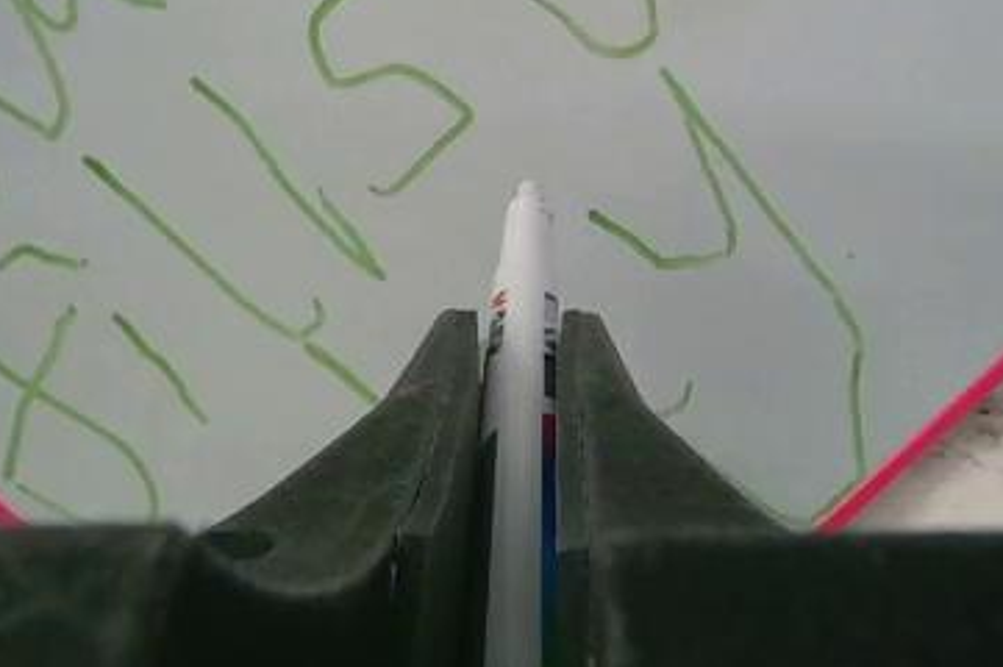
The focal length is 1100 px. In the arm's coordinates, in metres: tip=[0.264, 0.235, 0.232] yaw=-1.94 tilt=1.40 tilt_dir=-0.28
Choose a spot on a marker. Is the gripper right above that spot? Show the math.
Marker: at (520, 254)
Going straight down, the gripper lands at: (529, 342)
Offset right in the image: about -0.005 m
Offset up in the image: about 0.018 m
Image right, in the arm's axes = (cos(yaw), sin(yaw)) = (cos(-1.94), sin(-1.94)) = (-0.361, -0.933)
Image up, in the arm's axes = (-sin(yaw), cos(yaw)) = (0.933, -0.361)
Move = offset right * image right + offset up * image up = -0.005 * (-0.361, -0.933) + 0.018 * (0.933, -0.361) = (0.019, -0.002) m
Goal = tip + move = (0.264, 0.235) + (0.019, -0.002) = (0.283, 0.233) m
Distance to move = sqrt(0.019^2 + (-0.002)^2) = 0.019 m
Lined up (within 0.02 m)? 0.019 < 0.02, so yes
